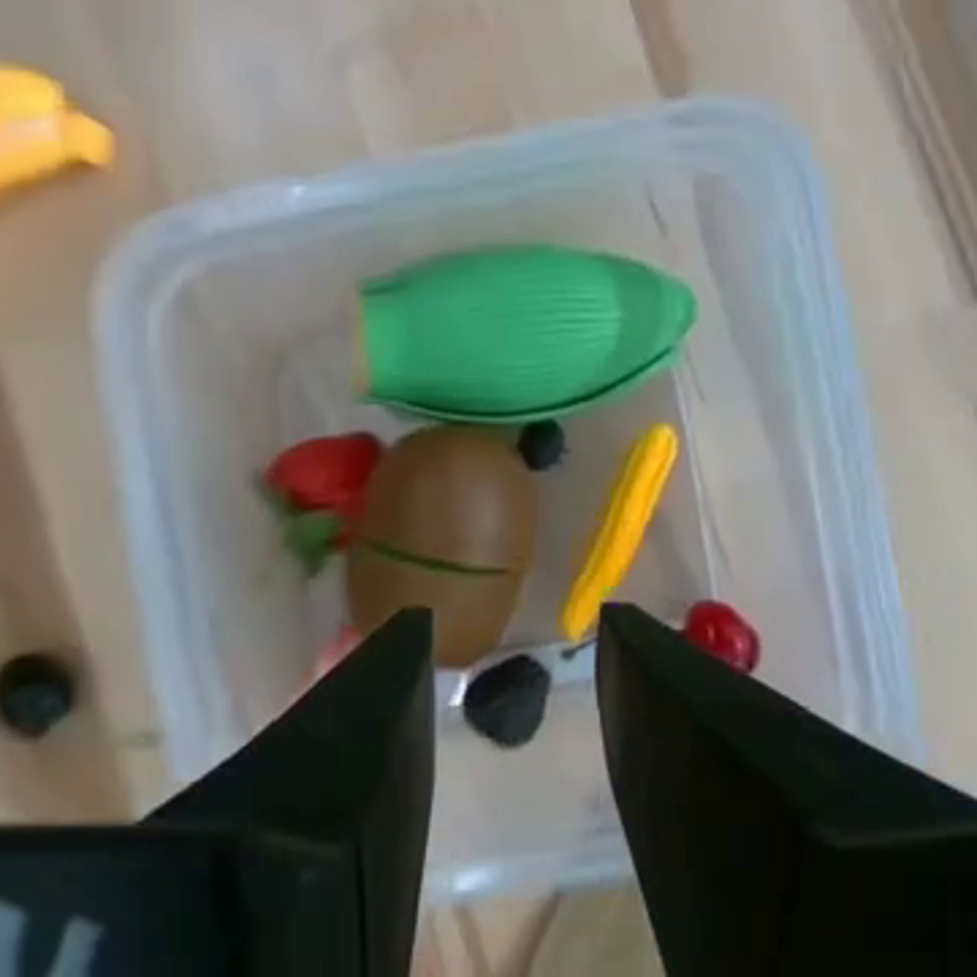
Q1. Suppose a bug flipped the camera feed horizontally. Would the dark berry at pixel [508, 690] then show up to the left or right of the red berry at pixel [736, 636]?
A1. Right.

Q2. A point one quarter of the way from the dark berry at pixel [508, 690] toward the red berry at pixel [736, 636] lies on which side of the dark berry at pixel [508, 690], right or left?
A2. Right.

